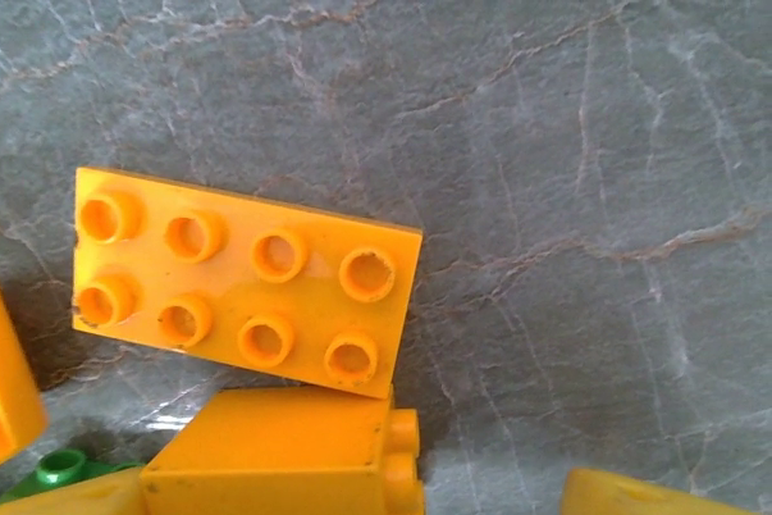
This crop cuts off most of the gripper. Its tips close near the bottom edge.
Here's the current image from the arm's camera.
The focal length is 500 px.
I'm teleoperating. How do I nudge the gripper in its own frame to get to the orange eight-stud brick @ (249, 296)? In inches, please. 0.9 inches to the left, then 1.3 inches up, then 0.5 inches forward
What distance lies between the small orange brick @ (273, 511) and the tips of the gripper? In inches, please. Approximately 0.9 inches
